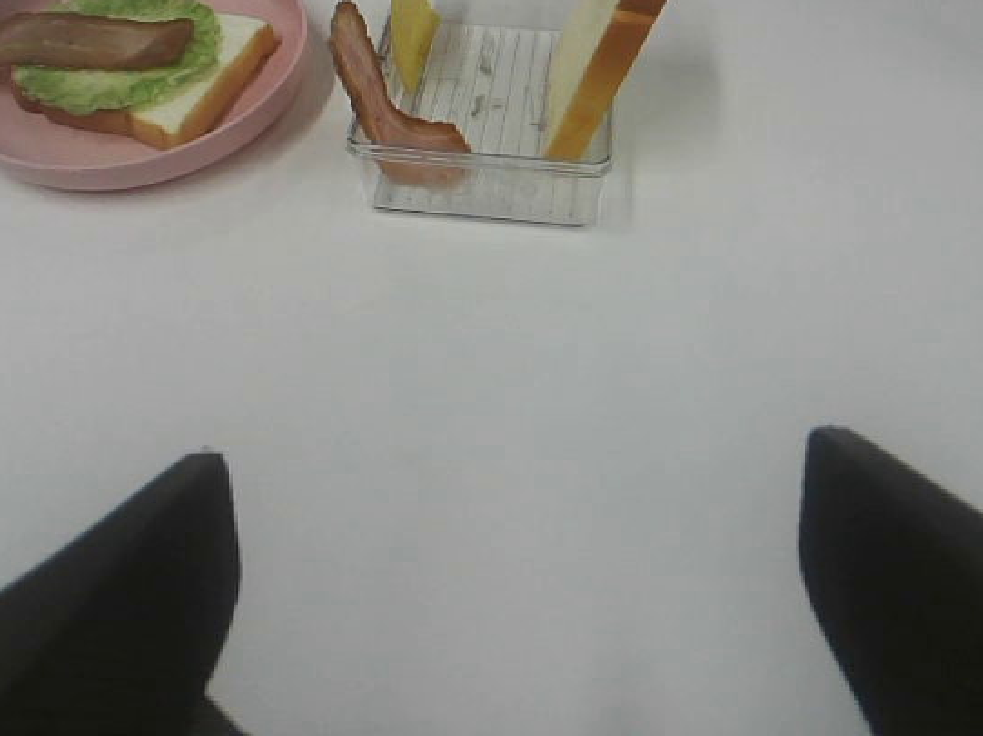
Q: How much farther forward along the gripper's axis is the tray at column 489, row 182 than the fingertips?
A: 339 millimeters in the pointing direction.
